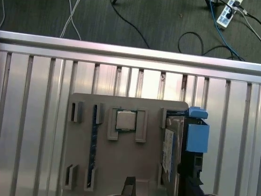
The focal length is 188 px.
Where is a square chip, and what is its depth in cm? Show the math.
Location: (125, 120)
Opposite edges: (125, 130), (126, 110)
Span in pixels = sqrt((126 - 125)^2 + (130 - 110)^2) = 20 px
Actual span ≈ 3.3 cm
Depth = focal length * actual span / span in pixels = 188 * 3.3 / 20 = 31.0 cm
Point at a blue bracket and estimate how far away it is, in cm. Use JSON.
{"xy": [197, 134], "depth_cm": 17.7}
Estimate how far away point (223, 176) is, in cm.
33.7
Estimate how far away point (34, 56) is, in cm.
33.4
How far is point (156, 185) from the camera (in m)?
0.323
